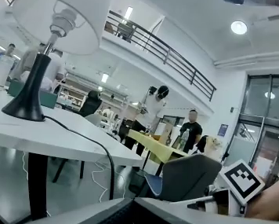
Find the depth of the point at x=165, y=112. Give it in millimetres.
6779 millimetres
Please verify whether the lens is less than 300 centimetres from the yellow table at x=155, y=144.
Yes
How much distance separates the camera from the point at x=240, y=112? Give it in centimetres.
363.7 centimetres
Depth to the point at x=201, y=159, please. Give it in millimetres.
640 millimetres
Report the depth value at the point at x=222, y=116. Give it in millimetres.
3963 millimetres
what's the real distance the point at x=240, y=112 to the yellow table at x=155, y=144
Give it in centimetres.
416.4 centimetres
